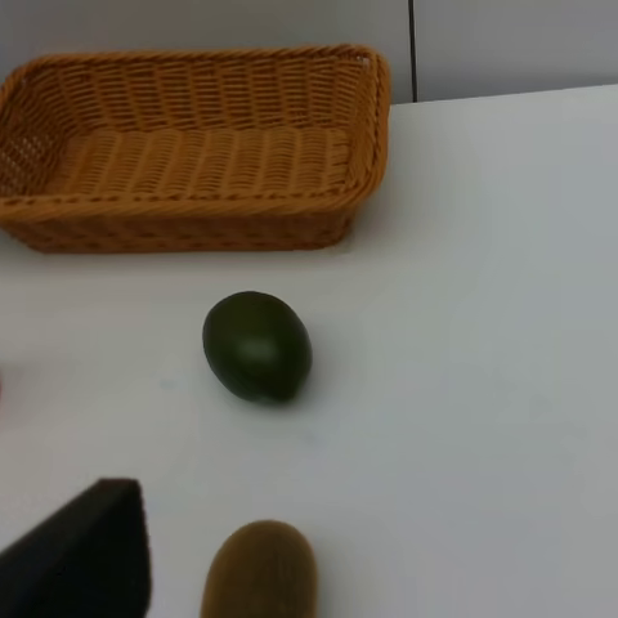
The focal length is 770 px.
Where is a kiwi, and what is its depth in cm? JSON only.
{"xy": [260, 573], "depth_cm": 34.8}
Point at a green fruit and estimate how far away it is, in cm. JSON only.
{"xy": [254, 345], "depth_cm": 43.0}
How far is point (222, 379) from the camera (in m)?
0.444
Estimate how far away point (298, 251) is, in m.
0.561
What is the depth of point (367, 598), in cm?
38.2
